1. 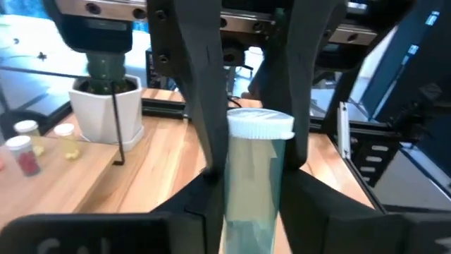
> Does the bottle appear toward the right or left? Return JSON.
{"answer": "left"}
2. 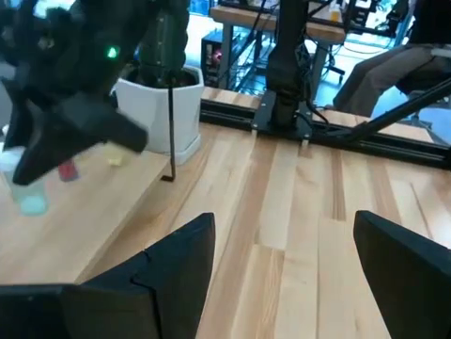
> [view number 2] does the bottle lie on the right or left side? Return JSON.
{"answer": "left"}
